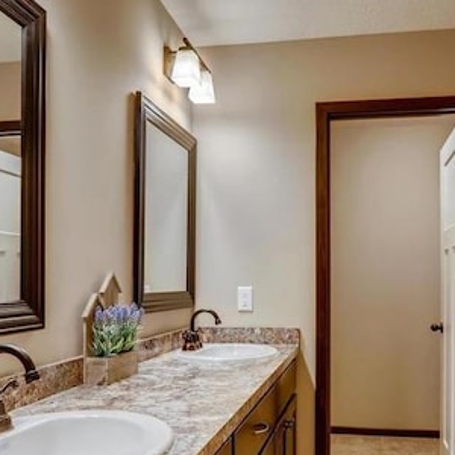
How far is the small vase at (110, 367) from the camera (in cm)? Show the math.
Edges: (82, 372), (138, 365)
True span ≈ 16.8 cm
Span in pixels = √((138 − 82)² + (372 − 365)²) = 56 px
Focal length ≈ 520 px
Depth = focal length × true span ÷ span in pixels = 520 × 16.8 ÷ 56 = 156.0 cm
